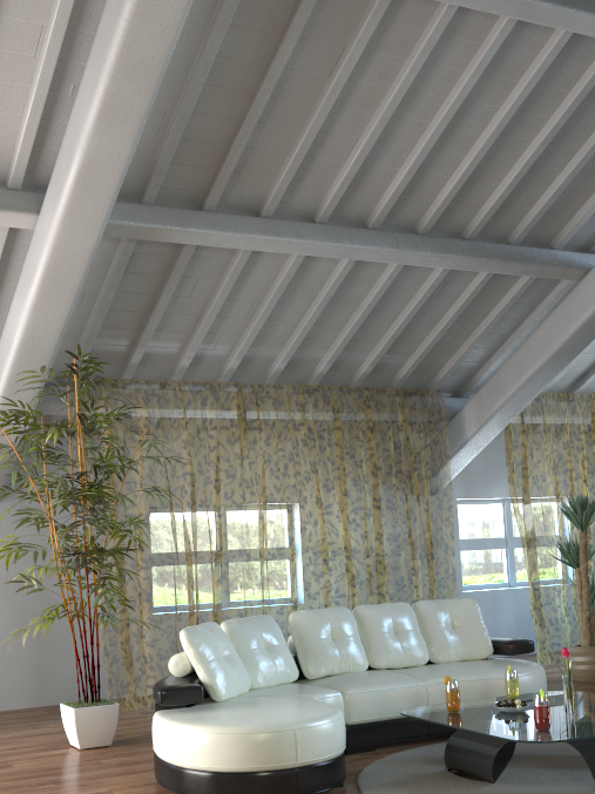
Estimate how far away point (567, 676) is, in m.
5.22
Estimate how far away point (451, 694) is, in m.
5.36
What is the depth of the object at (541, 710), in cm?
478.3
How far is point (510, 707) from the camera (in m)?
5.33
